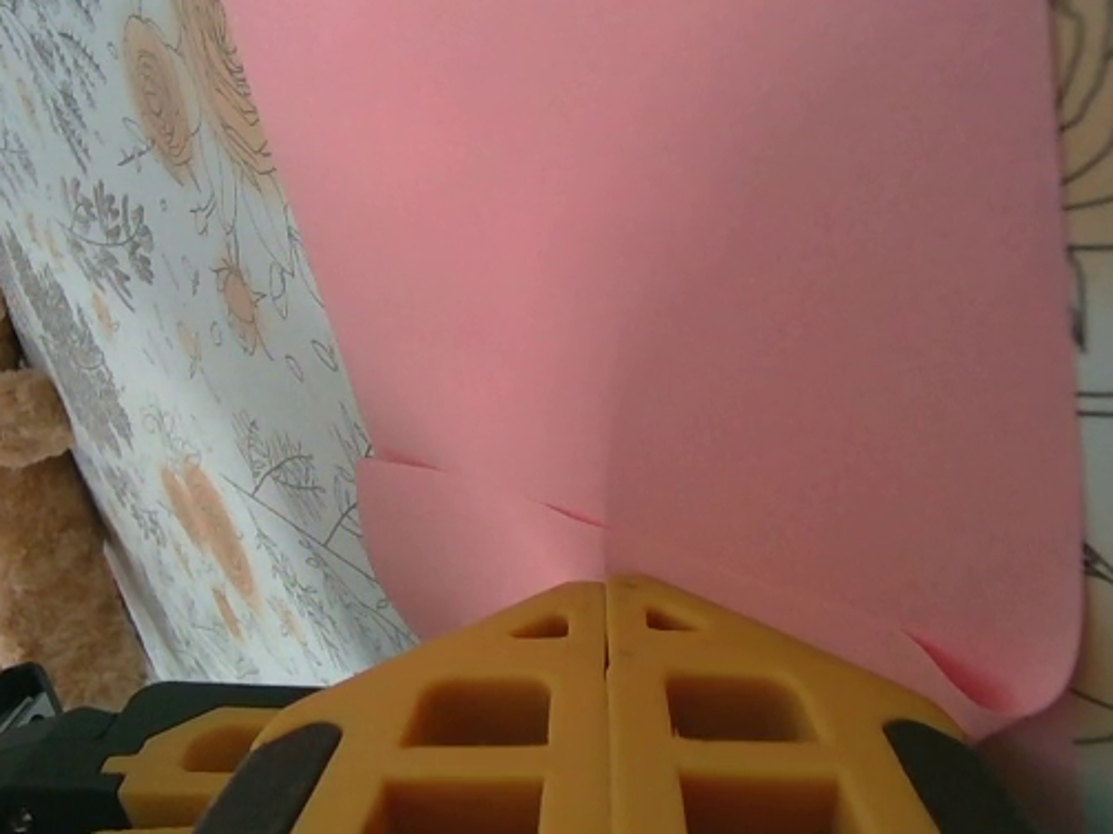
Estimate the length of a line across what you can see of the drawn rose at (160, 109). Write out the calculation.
True size ≈ 2.9 cm
Edges: (139, 18), (176, 178)
Size in the image = √((176 - 139)² + (178 - 18)²) = 164 px
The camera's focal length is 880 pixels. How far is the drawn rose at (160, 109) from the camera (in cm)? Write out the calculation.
Distance from the camera = focal length · true size / size in the image = 880 · 2.9 / 164 = 15.6 cm
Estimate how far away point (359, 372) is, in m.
0.126
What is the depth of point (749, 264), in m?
0.063
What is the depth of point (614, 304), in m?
0.076
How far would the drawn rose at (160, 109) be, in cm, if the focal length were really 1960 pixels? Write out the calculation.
Distance from the camera = focal length · true size / size in the image = 1960 · 2.9 / 164 = 34.7 cm
